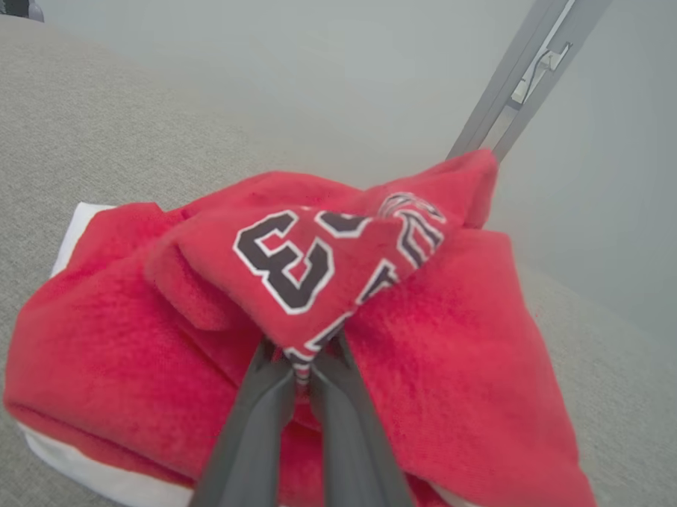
Question: What distance separates the surface at column 640, row 178 from the camera? Roughly is fine. Answer in a sentence.
Answer: The depth of the surface at column 640, row 178 is 516 millimeters.

Question: Could you tell me how far apart the surface at column 144, row 53 and the surface at column 225, row 68 really are? Roughly is fine. Answer in a sentence.
Answer: The vector from the surface at column 144, row 53 to the surface at column 225, row 68 has a length of 207 millimeters.

Question: Give the 3D distance separating the surface at column 43, row 2 and the surface at column 674, row 7. Roughly is fine. Answer in a sentence.
Answer: As the crow flies, the surface at column 43, row 2 to the surface at column 674, row 7 is 1123 millimeters.

